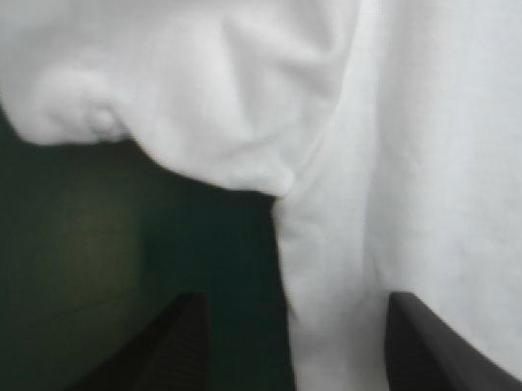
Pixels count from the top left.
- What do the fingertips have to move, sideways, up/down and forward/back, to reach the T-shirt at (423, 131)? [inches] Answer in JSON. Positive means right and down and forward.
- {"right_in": 1.2, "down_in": -1.8, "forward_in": 0.8}
